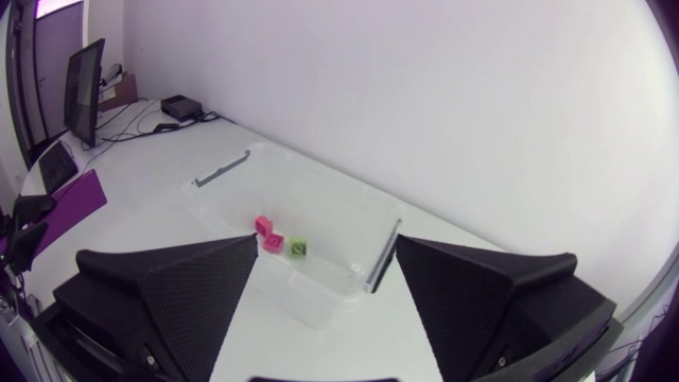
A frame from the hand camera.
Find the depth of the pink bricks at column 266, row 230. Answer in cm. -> 44.4
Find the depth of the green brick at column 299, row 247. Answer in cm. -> 42.7
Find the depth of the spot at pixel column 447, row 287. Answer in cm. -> 6.5
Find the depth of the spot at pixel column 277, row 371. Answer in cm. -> 25.7
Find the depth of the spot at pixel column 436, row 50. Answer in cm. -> 40.5
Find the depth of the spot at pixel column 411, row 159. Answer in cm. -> 55.9
